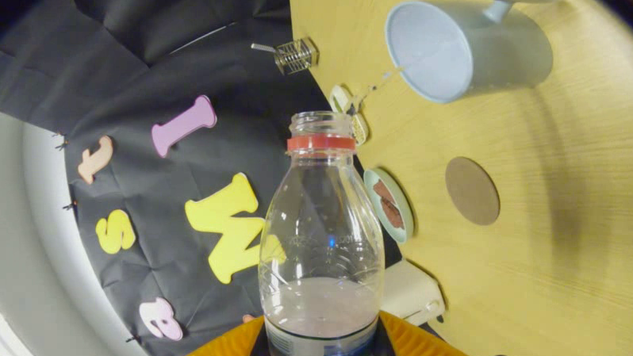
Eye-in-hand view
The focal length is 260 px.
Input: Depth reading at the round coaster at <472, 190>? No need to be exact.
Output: 11 inches
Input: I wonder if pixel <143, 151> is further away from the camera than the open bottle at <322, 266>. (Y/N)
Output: Y
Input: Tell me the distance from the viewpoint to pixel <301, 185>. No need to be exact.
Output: 4 inches
